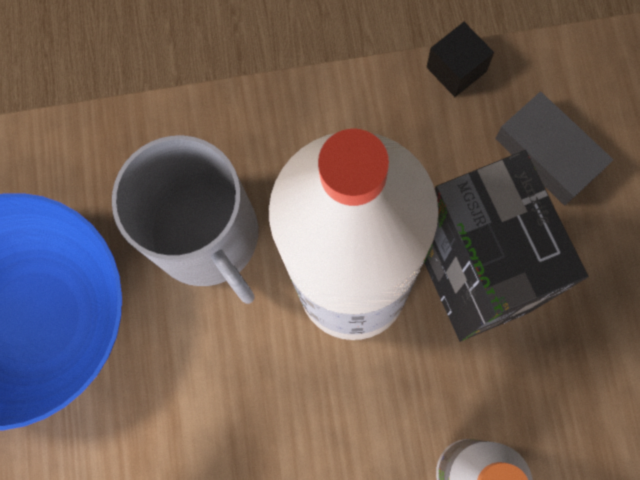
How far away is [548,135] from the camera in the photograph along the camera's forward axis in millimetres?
625

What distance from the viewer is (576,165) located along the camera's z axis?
2.028ft

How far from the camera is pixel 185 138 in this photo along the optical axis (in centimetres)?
55.2

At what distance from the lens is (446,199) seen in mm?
478

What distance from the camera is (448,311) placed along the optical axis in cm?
61.2

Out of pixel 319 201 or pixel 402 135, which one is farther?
pixel 402 135

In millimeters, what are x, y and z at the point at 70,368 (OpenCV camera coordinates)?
(-197, 101, 615)

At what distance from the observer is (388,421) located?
1.990 feet

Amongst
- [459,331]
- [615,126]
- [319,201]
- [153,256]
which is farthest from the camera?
[615,126]

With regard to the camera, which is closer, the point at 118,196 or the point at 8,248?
the point at 118,196

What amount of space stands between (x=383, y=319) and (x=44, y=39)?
1.250 meters

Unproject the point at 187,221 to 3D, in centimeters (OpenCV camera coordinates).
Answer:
(-11.0, -1.5, 64.6)

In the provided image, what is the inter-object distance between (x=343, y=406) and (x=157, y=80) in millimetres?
1056

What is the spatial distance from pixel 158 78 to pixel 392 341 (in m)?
1.043

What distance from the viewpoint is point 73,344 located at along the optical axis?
625 mm

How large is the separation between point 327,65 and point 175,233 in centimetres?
19.6

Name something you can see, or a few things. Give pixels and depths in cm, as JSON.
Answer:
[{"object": "mug", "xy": [187, 212], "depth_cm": 64.8}, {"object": "bottle", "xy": [353, 229], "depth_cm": 35.9}]

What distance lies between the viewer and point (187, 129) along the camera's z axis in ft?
2.193
